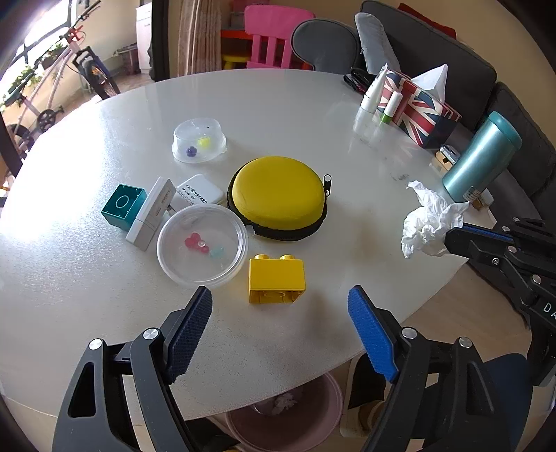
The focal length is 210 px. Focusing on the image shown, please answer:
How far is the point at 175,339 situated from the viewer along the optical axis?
0.222 feet

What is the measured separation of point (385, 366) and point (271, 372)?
80mm

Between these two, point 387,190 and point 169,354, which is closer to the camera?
point 169,354

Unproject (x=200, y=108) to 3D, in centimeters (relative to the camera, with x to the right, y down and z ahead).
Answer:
(-11.8, -18.7, 25.7)

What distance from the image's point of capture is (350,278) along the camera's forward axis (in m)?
0.160

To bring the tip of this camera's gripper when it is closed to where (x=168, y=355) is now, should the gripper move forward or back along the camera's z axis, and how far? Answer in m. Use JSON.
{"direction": "back", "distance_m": 0.070}

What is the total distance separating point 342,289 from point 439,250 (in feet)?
0.257

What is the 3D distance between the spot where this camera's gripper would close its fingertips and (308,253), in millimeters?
46

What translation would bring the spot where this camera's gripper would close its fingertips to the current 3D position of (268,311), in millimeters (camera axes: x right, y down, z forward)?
(-8, 16, 8)

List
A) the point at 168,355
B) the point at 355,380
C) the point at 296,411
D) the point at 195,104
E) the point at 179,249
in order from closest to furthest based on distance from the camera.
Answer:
1. the point at 168,355
2. the point at 179,249
3. the point at 195,104
4. the point at 296,411
5. the point at 355,380

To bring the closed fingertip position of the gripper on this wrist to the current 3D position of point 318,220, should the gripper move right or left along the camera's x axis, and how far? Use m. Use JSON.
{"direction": "right", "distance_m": 0.028}

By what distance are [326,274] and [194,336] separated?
0.349ft

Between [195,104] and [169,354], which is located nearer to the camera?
[169,354]

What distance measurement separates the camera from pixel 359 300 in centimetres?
10.1

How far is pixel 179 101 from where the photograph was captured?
266mm

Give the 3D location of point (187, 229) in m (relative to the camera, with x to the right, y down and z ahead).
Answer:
(-0.066, -0.004, 0.140)

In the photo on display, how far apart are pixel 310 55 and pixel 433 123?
501mm

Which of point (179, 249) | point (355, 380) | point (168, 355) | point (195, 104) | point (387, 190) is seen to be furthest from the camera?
point (355, 380)

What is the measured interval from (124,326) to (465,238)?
9.30 inches

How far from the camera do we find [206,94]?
0.284 meters

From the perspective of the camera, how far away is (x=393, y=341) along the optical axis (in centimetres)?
6.7

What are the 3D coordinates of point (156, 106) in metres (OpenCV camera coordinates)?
(-0.201, -0.209, 0.254)

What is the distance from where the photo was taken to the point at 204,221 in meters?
0.144

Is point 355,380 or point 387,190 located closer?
point 387,190

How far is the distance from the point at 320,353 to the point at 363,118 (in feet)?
1.191

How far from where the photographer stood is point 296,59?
2.703 feet

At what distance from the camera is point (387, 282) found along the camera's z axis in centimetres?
16.3
